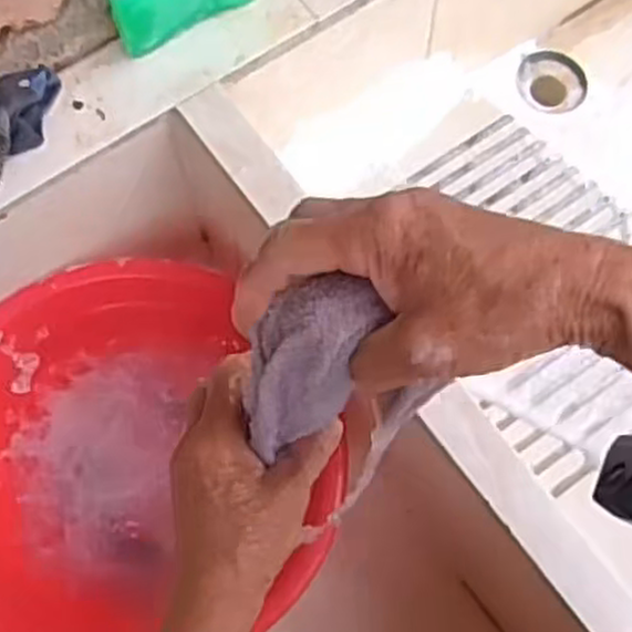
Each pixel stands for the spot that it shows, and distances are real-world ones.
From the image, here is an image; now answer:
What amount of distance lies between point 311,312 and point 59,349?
1.374 feet

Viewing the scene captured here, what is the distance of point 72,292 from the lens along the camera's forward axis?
0.65 metres

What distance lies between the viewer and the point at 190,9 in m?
0.61

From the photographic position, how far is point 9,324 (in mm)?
626

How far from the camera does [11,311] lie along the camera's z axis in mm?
624

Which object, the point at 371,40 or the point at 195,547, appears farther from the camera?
the point at 371,40

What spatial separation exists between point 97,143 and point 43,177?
4.4 cm

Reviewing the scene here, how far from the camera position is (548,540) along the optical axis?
48.1 centimetres

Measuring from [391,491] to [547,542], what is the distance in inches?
7.70

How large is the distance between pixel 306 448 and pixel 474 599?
31.2cm

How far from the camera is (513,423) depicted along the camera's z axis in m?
0.55

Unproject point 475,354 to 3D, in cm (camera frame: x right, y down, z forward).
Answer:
(5.6, 1.5, 28.4)

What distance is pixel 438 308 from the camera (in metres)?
0.28

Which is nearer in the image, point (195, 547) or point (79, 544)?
point (195, 547)

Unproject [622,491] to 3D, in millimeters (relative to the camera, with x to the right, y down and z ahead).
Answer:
(111, 64, 283)

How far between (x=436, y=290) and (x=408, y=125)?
47.6 cm

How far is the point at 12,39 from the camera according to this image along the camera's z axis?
57.6 centimetres

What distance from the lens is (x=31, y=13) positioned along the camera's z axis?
0.57 meters

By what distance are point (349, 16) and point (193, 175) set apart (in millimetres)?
165

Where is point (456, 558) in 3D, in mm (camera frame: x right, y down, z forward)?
(116, 201, 640)
